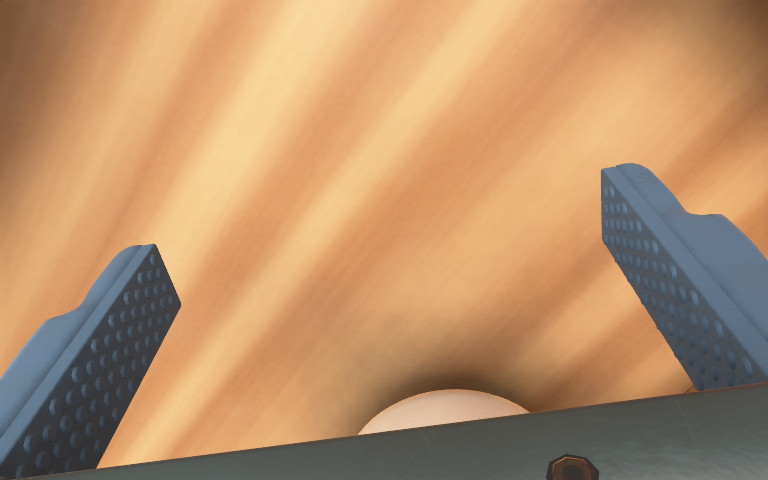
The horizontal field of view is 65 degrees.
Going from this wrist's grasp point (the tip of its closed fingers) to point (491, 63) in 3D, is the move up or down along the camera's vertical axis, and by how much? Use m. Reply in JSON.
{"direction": "up", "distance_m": 0.060}

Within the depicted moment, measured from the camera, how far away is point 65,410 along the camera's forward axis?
109mm

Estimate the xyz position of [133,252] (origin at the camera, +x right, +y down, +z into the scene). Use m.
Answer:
(-0.062, 0.003, 0.149)

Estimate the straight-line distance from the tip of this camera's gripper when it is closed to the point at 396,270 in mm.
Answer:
92

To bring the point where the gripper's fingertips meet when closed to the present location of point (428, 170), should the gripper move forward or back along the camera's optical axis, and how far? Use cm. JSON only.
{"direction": "forward", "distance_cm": 7.0}

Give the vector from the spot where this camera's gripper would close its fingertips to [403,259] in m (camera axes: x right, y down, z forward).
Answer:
(0.010, 0.008, 0.088)

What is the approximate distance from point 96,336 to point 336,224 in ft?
0.398

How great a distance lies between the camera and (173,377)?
0.895 ft

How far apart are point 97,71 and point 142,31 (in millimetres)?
22

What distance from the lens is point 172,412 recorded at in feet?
0.930

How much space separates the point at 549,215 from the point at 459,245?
3.6 cm

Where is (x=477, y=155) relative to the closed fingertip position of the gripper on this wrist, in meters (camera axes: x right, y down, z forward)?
(0.036, -0.031, 0.067)

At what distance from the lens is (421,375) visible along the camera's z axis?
271mm

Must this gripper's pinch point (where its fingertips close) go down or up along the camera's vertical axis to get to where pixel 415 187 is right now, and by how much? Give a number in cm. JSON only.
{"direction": "up", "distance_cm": 2.0}

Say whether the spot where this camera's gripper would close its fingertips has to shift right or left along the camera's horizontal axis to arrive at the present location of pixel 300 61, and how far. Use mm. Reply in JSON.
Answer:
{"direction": "left", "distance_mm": 27}

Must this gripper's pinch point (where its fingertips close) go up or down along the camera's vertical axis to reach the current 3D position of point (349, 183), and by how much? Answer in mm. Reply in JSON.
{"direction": "up", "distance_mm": 21}

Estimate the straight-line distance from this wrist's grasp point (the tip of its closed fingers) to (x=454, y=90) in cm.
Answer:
8.0

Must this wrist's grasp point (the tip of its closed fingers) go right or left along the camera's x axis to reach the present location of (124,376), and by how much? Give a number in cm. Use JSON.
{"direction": "left", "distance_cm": 5.4}

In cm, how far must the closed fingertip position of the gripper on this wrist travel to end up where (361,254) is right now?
8.8

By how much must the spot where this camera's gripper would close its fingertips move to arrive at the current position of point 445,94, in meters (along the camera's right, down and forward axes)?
(0.023, -0.051, 0.056)
